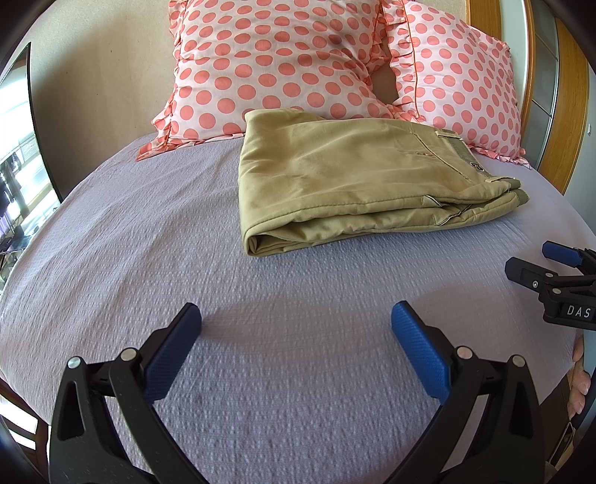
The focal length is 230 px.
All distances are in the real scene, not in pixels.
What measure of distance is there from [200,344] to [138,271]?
0.074 meters

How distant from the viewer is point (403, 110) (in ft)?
1.337

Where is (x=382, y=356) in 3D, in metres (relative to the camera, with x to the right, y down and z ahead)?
(0.042, 0.055, 0.097)

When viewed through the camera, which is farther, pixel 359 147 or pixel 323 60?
pixel 323 60

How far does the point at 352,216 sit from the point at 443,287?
0.076 metres

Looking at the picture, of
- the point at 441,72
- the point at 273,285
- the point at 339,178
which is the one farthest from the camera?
the point at 441,72

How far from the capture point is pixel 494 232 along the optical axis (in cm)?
16.3

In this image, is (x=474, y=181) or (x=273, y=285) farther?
(x=474, y=181)

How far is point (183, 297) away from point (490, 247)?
243 mm

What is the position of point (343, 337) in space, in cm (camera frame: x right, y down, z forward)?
(2.3, 4.6, 10.5)

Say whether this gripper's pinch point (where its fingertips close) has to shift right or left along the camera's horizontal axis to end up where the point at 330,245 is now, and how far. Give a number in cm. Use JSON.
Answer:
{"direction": "right", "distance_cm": 2.2}

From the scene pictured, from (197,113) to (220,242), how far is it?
27.8 centimetres

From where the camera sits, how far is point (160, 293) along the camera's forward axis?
0.398 ft

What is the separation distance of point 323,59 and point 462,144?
285 millimetres

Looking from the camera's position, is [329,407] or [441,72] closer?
[329,407]

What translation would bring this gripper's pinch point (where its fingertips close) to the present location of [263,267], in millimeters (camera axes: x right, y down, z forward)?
(-21, -20, 8)

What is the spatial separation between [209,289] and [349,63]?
0.471 m

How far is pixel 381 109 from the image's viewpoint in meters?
0.354

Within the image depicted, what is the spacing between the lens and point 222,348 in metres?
0.100

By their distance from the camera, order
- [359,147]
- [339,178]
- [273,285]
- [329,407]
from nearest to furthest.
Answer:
[329,407] → [273,285] → [339,178] → [359,147]

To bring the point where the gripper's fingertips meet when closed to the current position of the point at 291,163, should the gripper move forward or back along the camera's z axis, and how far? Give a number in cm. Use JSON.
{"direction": "forward", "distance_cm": 8.3}

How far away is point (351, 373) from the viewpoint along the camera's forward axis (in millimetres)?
91

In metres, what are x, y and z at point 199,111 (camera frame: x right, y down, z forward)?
(-0.158, -0.214, 0.301)

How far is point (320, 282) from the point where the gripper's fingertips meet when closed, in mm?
18

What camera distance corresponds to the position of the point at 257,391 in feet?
0.281

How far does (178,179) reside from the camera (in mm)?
232

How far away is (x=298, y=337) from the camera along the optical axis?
0.106 metres
